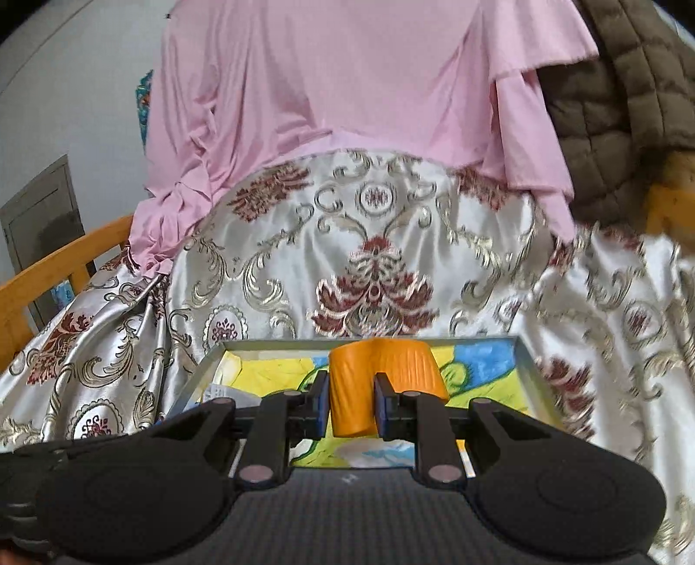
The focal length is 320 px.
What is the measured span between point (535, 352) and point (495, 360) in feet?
0.21

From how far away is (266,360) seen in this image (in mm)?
356

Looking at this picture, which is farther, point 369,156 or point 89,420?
point 369,156

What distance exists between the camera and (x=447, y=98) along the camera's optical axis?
0.68 metres

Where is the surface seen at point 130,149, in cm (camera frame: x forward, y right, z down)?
(85.4, -78.7, -54.7)

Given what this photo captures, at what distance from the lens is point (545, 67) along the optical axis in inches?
15.98

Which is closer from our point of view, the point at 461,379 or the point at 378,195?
the point at 461,379

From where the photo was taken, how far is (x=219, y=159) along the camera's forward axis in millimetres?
748

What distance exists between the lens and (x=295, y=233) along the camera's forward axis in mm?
436

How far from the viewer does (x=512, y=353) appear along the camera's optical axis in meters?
0.31

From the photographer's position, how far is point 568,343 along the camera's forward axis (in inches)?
12.54

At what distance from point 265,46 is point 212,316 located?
779mm

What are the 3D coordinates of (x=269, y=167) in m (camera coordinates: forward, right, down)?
(0.589, -0.164, -0.270)

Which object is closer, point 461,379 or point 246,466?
point 246,466

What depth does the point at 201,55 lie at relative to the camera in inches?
26.64

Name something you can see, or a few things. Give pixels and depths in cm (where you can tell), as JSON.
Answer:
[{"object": "orange soft roll", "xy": [382, 370]}, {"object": "pink sheet", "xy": [348, 87], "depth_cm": 68.4}]

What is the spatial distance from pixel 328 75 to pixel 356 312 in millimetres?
646

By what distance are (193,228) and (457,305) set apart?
1.845 feet
